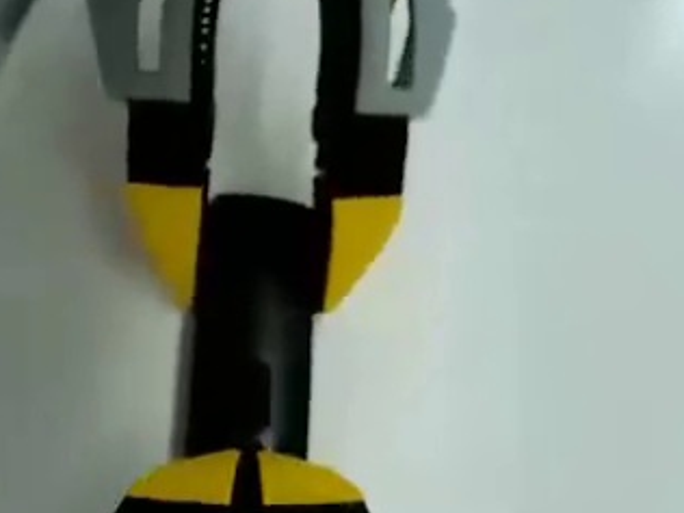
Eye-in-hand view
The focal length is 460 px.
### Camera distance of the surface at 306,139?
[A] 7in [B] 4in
A

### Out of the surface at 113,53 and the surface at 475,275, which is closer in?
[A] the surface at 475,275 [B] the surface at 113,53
B

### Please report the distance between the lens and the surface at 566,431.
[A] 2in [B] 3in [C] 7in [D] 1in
C

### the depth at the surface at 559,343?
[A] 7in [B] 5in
A

